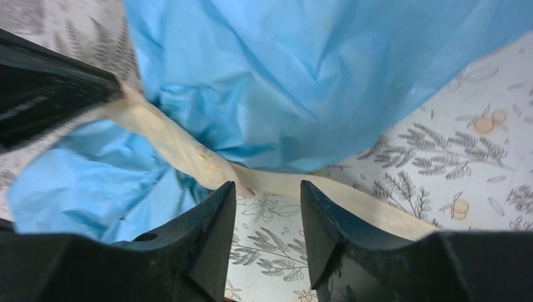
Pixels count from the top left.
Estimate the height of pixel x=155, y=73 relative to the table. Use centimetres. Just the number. 6.7
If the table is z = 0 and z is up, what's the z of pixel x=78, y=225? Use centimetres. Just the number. 5.5
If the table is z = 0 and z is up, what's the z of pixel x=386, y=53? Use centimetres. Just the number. 4.4
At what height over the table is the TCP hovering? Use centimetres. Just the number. 7.3
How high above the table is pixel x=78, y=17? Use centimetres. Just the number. 0.0
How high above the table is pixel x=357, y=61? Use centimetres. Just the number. 5.7
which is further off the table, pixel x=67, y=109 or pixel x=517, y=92 pixel x=67, y=109
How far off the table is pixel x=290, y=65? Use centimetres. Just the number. 7.2
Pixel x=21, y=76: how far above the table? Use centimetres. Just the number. 10.6
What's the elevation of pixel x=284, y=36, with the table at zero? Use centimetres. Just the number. 7.8
